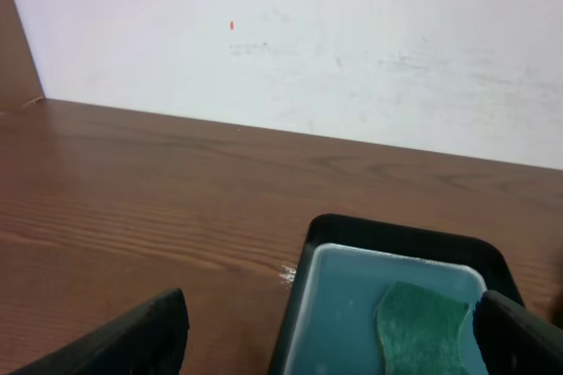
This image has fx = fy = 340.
Query: Checking alignment with the green sponge: does the arm go left or right? Answer in JSON.
Result: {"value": "right"}
Query: what's the forward distance to the green sponge from the fingertips along the approach axis
Measure in inches. Answer in JSON.
Result: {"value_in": 4.7}
Query: In the camera on the hand, the green sponge is how much up or down from the gripper center line (inches)? Answer in JSON. Count up as positive.
Result: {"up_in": -5.2}
